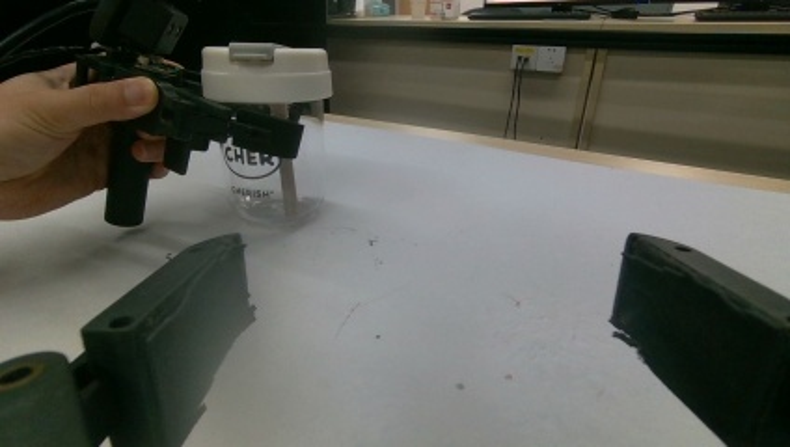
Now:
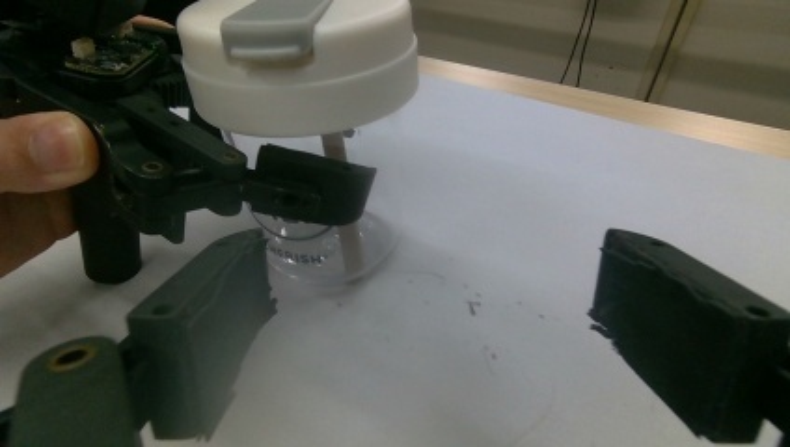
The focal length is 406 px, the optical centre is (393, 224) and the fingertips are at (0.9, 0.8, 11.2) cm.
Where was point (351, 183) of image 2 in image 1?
[289, 130]
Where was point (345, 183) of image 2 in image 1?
[286, 129]
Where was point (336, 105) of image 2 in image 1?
[283, 89]
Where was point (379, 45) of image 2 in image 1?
[307, 62]
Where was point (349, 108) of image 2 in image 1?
[290, 92]
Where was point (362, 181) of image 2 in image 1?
[296, 129]
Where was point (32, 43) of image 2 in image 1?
[115, 58]
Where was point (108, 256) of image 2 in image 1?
[124, 206]
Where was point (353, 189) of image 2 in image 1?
[291, 133]
